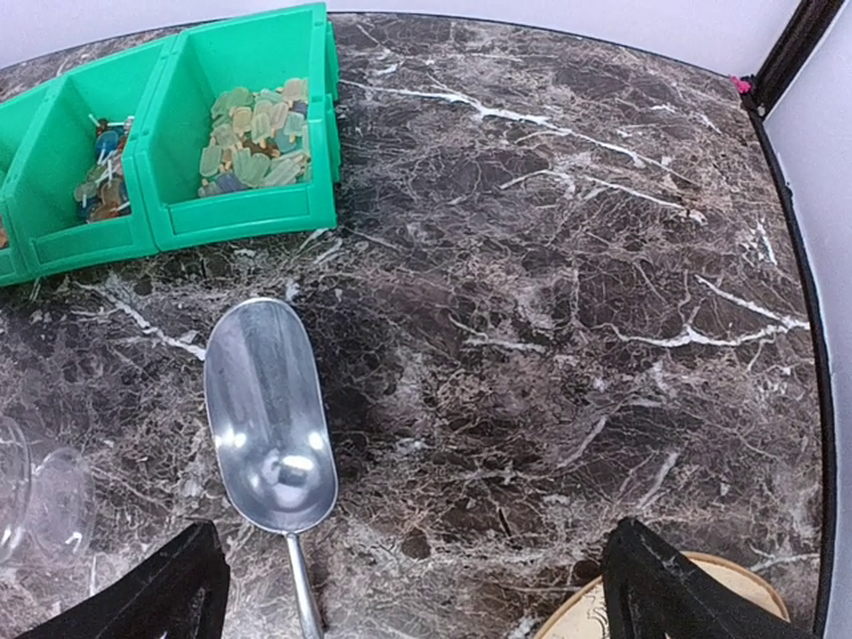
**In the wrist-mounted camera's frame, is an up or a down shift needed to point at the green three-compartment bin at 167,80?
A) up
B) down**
A)

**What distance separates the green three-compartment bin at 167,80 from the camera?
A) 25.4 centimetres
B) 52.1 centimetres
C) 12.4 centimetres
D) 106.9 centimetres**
A)

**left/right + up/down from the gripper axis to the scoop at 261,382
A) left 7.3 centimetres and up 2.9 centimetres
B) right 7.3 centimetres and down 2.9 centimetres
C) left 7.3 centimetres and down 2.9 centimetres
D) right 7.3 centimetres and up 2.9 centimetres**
C)

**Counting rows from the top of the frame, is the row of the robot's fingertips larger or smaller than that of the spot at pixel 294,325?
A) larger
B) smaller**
A)

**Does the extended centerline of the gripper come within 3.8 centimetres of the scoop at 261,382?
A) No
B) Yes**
A)

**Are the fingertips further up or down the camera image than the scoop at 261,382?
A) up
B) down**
B)

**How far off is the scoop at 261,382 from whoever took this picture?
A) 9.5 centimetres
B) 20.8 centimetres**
B)

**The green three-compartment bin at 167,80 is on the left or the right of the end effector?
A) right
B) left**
B)

